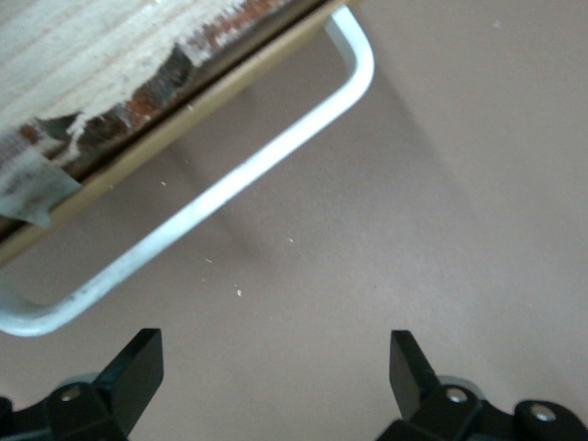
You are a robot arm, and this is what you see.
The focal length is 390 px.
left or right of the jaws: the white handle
Left.
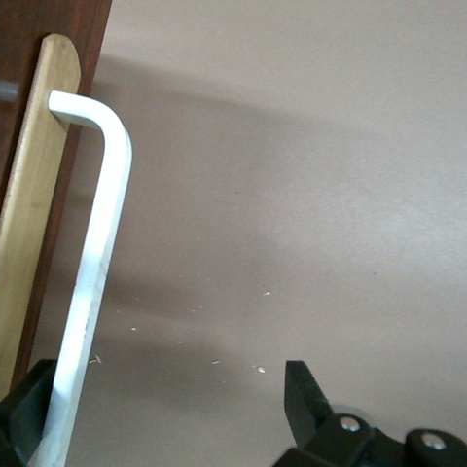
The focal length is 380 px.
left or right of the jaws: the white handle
Left.
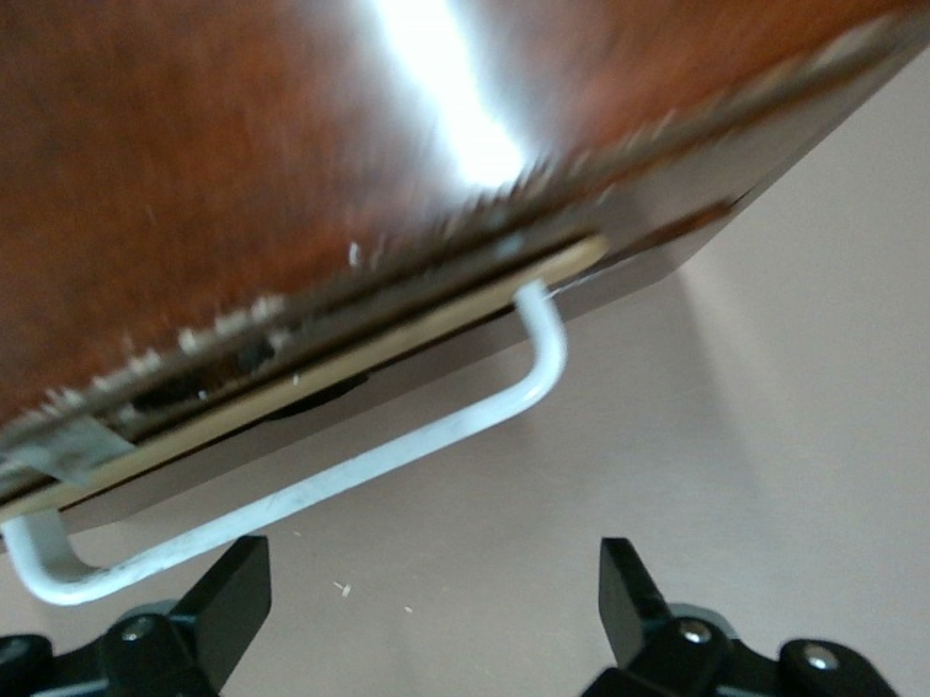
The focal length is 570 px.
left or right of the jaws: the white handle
Left.
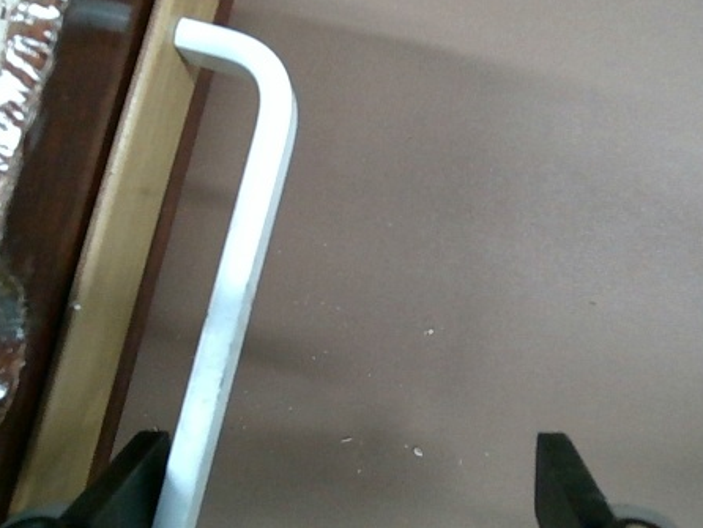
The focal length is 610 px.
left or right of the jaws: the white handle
Left.
